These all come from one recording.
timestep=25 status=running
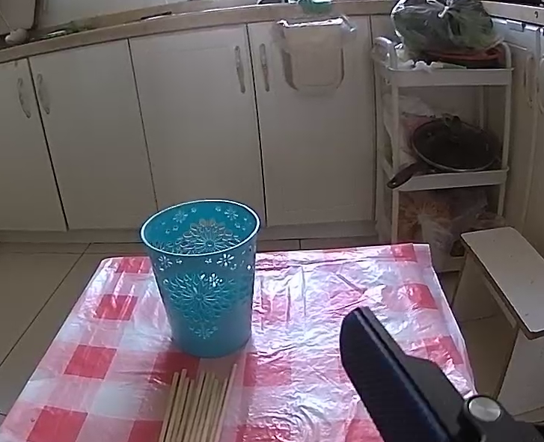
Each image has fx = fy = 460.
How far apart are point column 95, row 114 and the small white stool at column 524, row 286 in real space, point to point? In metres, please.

1.34

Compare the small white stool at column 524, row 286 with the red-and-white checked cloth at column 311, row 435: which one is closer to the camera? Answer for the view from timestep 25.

red-and-white checked cloth

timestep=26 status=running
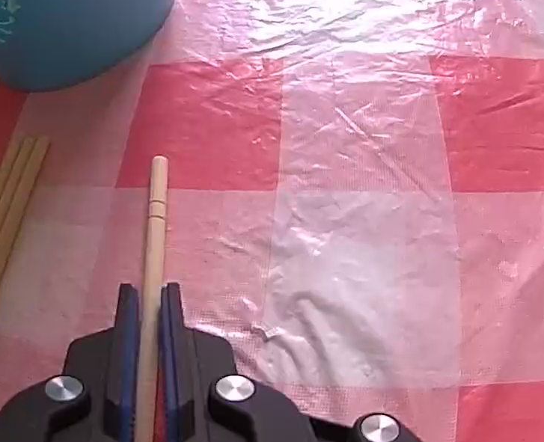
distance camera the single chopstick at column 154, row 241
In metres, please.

0.14

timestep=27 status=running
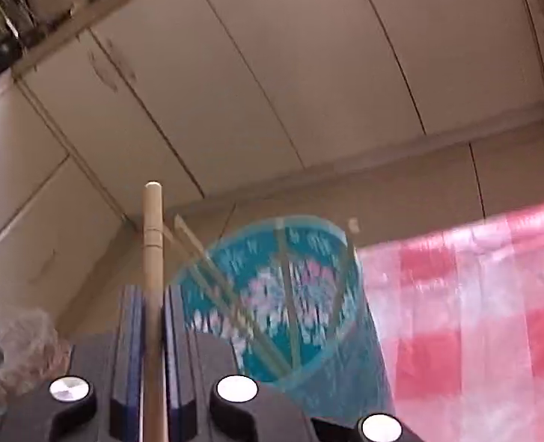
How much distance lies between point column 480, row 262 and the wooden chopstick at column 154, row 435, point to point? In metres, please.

0.35

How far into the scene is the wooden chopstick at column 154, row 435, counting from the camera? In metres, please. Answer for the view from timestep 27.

0.11

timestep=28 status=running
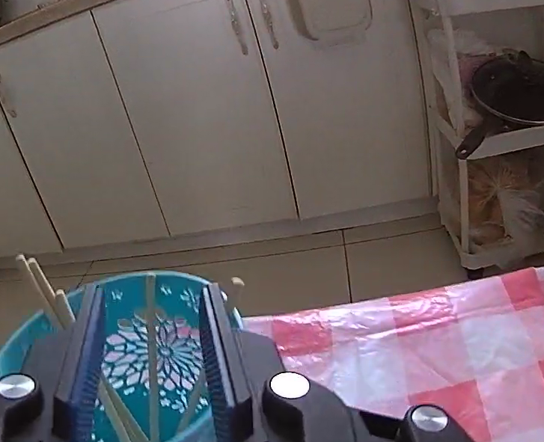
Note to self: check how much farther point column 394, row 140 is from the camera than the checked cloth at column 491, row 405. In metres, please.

0.82

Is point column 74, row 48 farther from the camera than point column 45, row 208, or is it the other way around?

point column 45, row 208

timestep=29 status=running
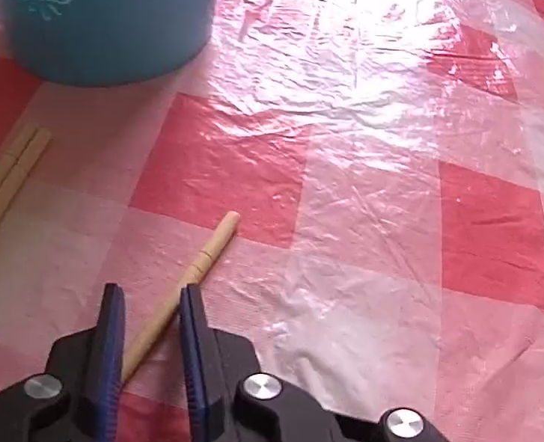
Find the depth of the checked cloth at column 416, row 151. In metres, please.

0.18

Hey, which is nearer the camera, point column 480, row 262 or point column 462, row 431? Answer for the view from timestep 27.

point column 462, row 431

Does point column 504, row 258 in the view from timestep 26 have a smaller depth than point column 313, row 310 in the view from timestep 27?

Yes

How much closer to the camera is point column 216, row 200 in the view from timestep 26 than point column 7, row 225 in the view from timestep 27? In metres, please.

1.09

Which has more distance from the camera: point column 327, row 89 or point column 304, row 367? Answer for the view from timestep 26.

point column 327, row 89

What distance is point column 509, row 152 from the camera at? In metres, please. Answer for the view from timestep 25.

1.19

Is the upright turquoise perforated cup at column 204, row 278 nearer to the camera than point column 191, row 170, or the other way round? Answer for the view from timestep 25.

upright turquoise perforated cup at column 204, row 278

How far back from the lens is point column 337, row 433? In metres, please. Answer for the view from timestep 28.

0.07

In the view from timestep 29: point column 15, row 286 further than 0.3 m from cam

No

